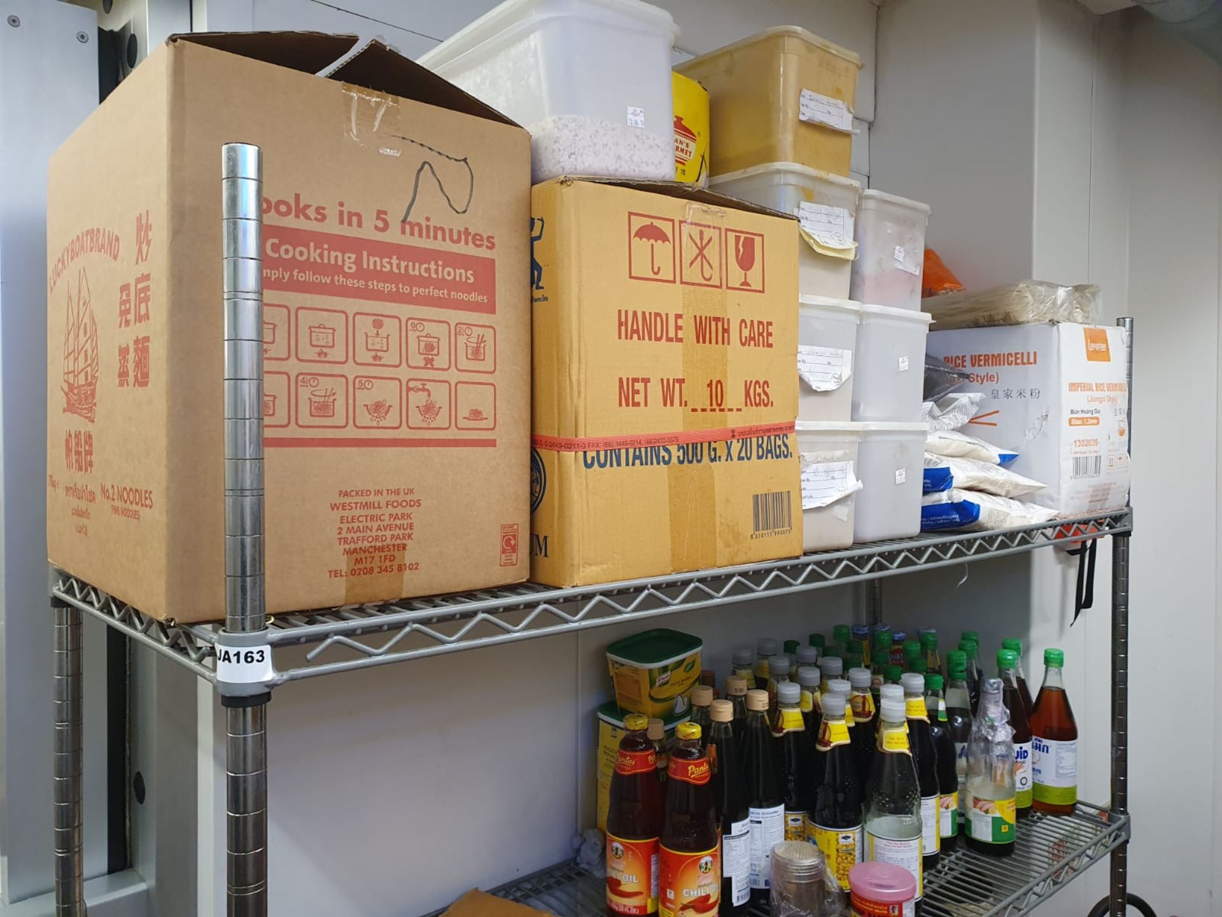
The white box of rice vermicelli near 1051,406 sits one hundred fifty-five centimetres from the camera.
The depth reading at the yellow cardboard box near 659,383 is one hundred nine centimetres.
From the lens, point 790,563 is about one hundred nineteen centimetres away.
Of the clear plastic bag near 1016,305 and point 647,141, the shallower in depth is point 647,141.
